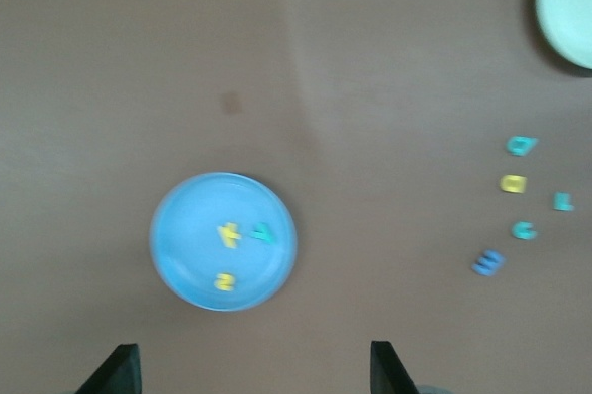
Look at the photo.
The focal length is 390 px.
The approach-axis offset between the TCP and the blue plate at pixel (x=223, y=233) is 40 cm.
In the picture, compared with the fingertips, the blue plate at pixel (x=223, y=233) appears higher.
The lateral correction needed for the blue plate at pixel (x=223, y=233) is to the left.
